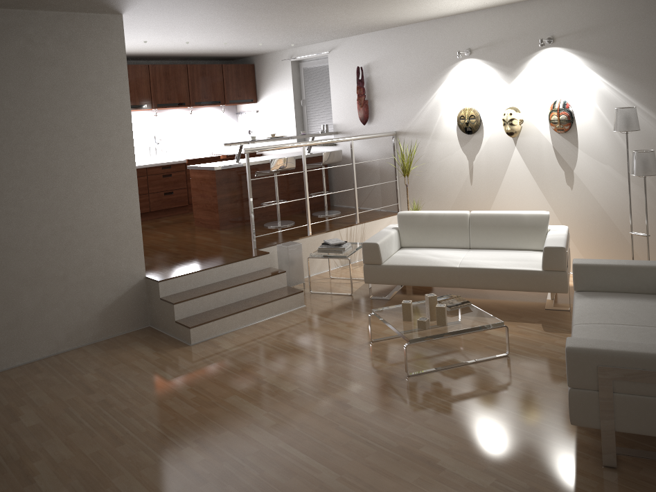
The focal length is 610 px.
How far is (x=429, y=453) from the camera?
11.2 feet

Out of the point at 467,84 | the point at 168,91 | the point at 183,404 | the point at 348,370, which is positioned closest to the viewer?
the point at 183,404

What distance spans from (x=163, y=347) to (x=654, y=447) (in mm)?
3518

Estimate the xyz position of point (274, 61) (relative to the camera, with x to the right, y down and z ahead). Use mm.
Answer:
(-832, -2857, 9137)

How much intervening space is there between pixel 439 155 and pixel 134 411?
455 cm

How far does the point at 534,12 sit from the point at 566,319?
304 cm

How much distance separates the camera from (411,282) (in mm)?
5620

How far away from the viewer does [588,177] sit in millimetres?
5921

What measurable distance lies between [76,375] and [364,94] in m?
4.86

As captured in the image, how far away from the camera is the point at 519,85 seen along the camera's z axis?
20.4 ft

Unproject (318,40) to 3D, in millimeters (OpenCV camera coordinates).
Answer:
(-121, -2805, 8023)

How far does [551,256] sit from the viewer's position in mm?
5085

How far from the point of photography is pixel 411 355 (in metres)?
4.63

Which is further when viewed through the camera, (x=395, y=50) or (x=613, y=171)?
(x=395, y=50)

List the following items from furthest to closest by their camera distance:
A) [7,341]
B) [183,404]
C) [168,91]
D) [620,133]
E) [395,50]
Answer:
[168,91]
[395,50]
[620,133]
[7,341]
[183,404]

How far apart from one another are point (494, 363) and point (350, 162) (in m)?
4.49

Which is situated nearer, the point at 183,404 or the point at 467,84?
the point at 183,404

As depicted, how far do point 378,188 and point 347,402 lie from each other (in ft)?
14.5

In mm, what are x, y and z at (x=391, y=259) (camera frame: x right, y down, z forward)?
(591, 119, 5801)

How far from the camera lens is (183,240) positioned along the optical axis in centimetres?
712

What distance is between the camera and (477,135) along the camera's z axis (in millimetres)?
6735

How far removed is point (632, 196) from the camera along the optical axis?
5658 millimetres

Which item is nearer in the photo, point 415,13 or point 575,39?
point 575,39
